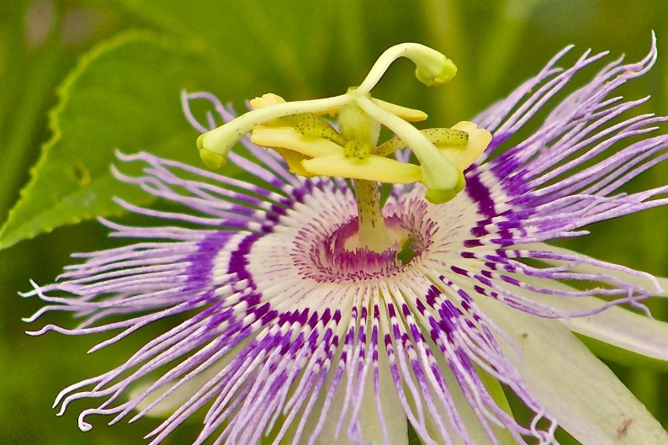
From the viewpoint of this photo, the yellow anther at 364,169 is 14 cm away.
